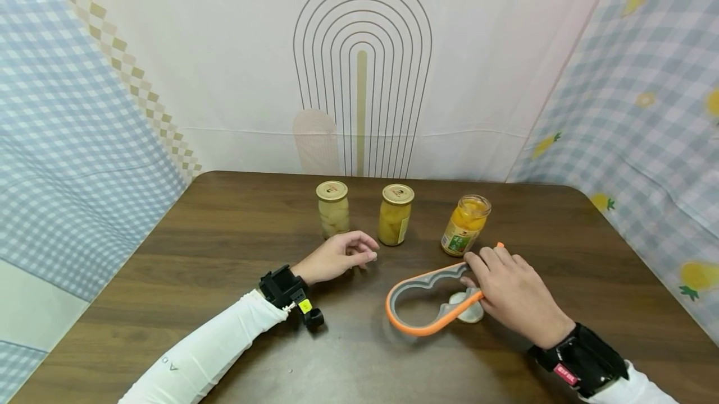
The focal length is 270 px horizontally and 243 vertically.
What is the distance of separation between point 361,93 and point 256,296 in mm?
440

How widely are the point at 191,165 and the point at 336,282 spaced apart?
1.686 feet

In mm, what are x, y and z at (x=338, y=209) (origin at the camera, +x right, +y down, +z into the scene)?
(-34, 15, 493)

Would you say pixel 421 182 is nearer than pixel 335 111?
No

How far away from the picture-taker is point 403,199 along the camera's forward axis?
0.46m

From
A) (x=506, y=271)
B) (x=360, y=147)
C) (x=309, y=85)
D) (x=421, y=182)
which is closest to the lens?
(x=506, y=271)

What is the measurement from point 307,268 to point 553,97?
1.889 ft

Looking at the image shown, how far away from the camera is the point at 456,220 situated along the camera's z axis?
468 millimetres

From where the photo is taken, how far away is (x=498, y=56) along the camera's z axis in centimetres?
47.7

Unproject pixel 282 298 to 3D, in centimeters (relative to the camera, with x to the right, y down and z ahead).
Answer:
(-10.6, 15.1, 38.2)

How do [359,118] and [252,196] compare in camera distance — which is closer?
[359,118]

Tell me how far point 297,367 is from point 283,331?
5.9 centimetres

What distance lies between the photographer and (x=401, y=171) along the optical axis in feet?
2.28

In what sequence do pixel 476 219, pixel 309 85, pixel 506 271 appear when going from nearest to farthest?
pixel 506 271, pixel 476 219, pixel 309 85

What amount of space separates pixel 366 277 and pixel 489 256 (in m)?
0.21

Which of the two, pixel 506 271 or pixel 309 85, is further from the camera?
pixel 309 85

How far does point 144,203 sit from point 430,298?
0.66 meters

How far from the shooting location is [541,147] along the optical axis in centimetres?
63.2

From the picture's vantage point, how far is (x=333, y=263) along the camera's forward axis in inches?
16.31

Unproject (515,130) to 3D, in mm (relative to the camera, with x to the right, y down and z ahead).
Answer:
(359, -181, 607)

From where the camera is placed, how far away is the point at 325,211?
491 mm

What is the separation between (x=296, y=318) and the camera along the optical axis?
1.412 ft

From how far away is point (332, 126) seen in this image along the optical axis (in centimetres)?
59.0
